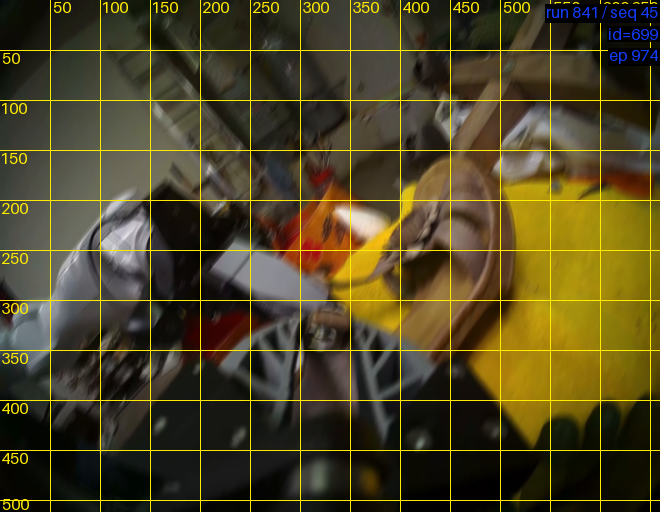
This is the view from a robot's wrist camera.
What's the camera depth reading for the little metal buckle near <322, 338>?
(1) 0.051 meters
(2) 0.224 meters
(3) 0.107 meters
3
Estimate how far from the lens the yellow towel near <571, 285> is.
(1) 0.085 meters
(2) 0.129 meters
2
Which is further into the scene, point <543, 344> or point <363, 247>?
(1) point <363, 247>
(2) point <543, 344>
1
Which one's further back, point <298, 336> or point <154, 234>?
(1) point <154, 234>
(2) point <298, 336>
1
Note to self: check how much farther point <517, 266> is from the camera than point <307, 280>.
0.028 meters
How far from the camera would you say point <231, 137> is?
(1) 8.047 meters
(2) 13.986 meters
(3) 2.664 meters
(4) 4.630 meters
3
